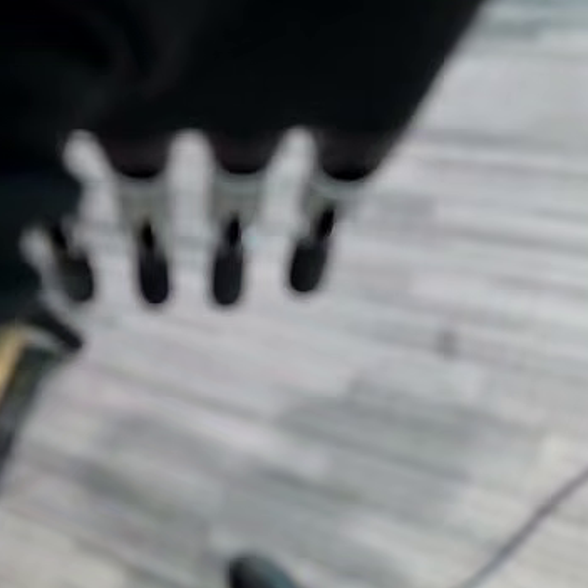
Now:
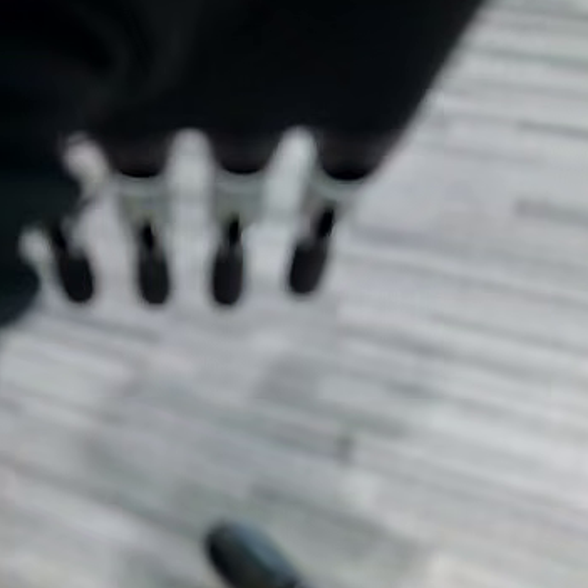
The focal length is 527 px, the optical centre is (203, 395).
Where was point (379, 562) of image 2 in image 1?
[490, 448]
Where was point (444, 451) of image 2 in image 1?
[553, 339]
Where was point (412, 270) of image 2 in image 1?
[508, 170]
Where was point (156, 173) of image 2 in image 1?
on the gripper
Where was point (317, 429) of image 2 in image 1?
[417, 328]
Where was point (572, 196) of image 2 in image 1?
out of view
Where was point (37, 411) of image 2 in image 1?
[132, 329]
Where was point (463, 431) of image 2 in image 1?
[572, 319]
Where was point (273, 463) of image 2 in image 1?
[373, 362]
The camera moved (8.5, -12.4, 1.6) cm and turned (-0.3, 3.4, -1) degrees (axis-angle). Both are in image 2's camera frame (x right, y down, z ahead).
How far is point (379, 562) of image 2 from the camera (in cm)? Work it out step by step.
Same point in image 1: (490, 448)
Lens distortion: small
Without the rotation = (490, 448) rotated by (0.3, -3.4, 1) degrees = (450, 448)
Shift in y = 448 - 562 = -114 px
Pixels from centre = 448 - 395 = 53 px
Depth = (focal length × move down - pixels from centre × move ahead) / shift = (527 × (-12.4) - 53 × 1.6) / (-114) = (-6534.8 - 84.8) / (-114) = -6619.6 / (-114) = 58.1 cm
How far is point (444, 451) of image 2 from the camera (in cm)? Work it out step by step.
Same point in image 1: (553, 339)
Lens distortion: small
Without the rotation = (553, 339) rotated by (0.3, -3.4, 1) degrees = (511, 344)
Shift in y = 344 - 451 = -107 px
Pixels from centre = 344 - 395 = -51 px
Depth = (focal length × move down - pixels from centre × move ahead) / shift = (527 × (-12.4) - (-51) × 1.6) / (-107) = (-6534.8 - (-81.6)) / (-107) = -6453.2 / (-107) = 60.3 cm
